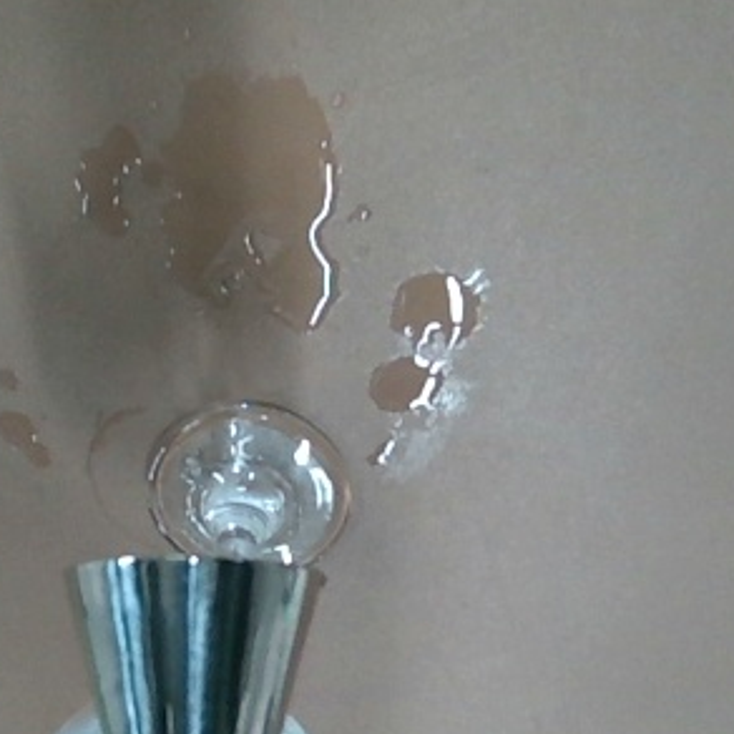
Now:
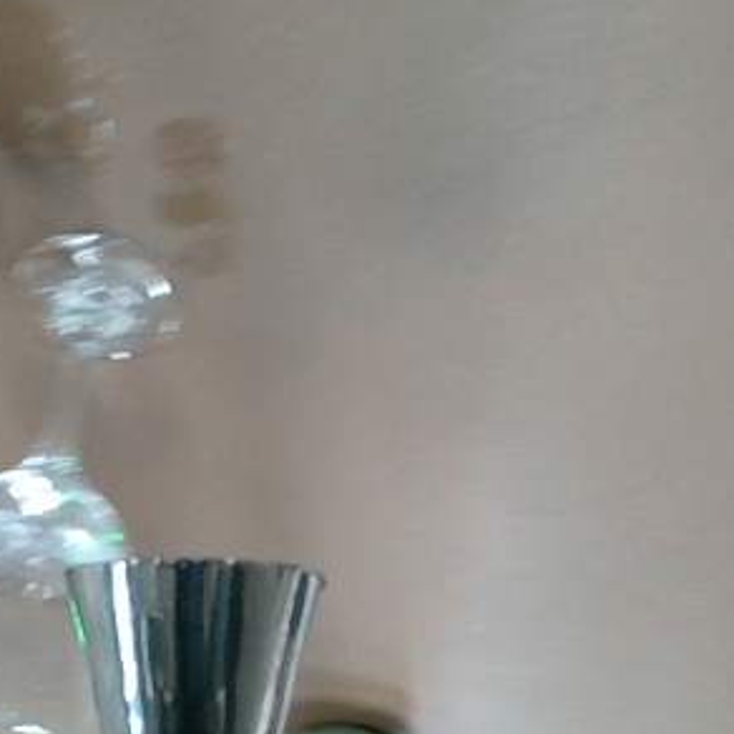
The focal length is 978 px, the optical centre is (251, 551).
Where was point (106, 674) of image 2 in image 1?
moved
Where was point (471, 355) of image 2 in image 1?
[684, 612]
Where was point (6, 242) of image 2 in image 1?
[159, 405]
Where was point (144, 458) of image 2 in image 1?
hidden
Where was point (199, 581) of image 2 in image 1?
moved
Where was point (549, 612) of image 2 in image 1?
out of view
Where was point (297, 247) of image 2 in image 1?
[522, 450]
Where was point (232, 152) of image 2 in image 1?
[485, 318]
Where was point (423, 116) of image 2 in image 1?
[726, 300]
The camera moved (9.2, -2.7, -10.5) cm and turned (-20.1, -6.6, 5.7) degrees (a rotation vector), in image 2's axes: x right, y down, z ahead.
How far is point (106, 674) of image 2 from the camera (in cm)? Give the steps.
Match in image 1: it moved, so can't triangulate
Depth ≈ 14.1 cm
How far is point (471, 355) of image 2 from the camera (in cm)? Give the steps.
Match in image 1: (684, 612)
Lens distortion: small
Without the rotation = (684, 612) rotated by (20.1, 6.6, -5.7) degrees = (840, 198)
Parallax in x = 840 − 471 = 369 px
Pixels from centre = 840 − 251 = 589 px
Depth = (focal length × move right − pixels from centre × move ahead) ÷ parallax = (978 × 9.2 − 589 × (-10.5)) ÷ 369 = (8997.6 − (-6184.5)) ÷ 369 = 15182.1 ÷ 369 = 41.1 cm
